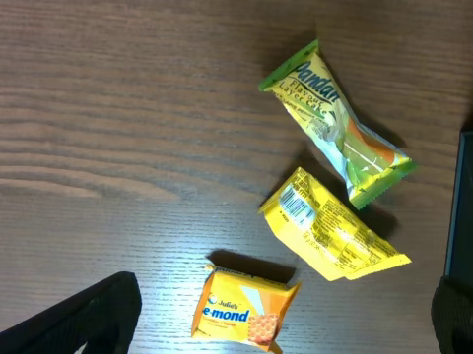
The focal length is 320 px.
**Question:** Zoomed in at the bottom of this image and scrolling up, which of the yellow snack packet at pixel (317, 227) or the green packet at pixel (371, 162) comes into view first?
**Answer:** the yellow snack packet

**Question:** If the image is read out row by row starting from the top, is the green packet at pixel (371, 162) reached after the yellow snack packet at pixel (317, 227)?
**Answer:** no

